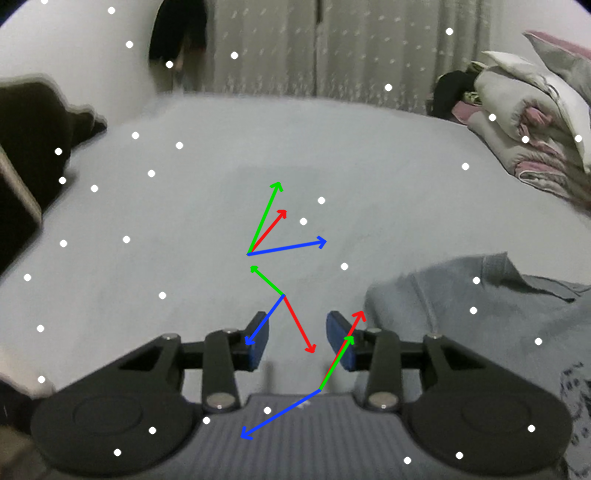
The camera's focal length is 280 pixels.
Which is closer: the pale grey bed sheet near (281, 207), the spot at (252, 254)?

the spot at (252, 254)

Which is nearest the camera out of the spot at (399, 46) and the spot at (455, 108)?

the spot at (455, 108)

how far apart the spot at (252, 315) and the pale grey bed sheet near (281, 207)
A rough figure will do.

about 7 inches

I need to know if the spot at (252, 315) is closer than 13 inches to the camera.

yes

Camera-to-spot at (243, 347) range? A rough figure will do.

about 4 inches

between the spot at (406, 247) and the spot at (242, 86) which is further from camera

the spot at (242, 86)

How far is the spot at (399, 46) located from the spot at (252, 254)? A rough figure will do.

about 85 inches

